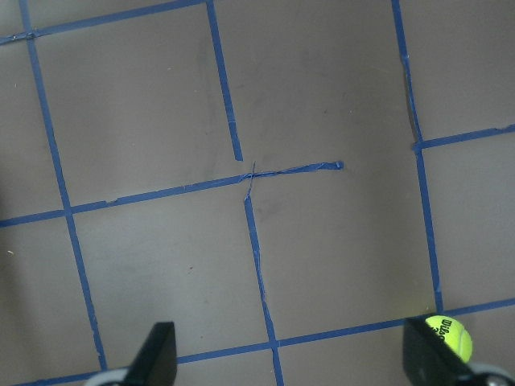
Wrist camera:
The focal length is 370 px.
gripper line-up move for the tennis ball at x=449, y=330 (centimetres; use signs: + is right and up): [+22.9, -14.9]
gripper approach offset of the tennis ball at x=449, y=330 (centimetres): 30.6
